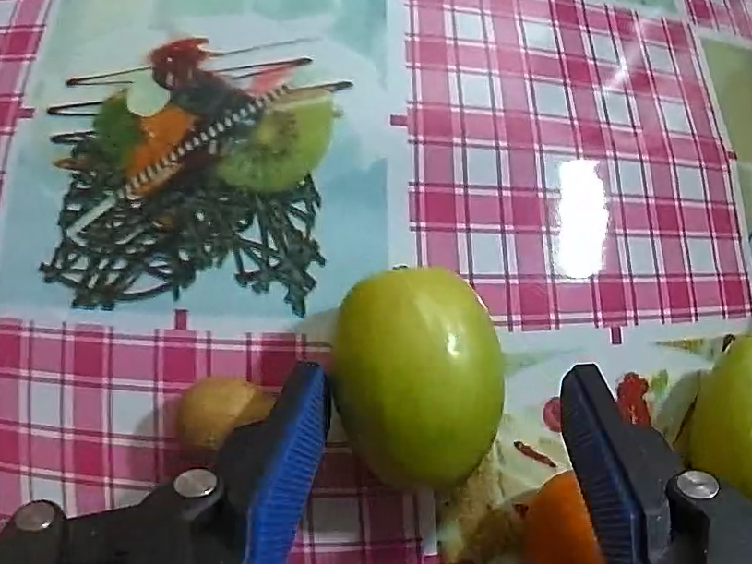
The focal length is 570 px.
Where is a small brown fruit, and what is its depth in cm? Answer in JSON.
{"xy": [219, 412], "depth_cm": 11.2}
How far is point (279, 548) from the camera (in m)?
0.076
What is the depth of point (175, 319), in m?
0.134
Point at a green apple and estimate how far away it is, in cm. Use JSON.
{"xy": [417, 375], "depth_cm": 11.0}
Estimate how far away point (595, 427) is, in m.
0.092
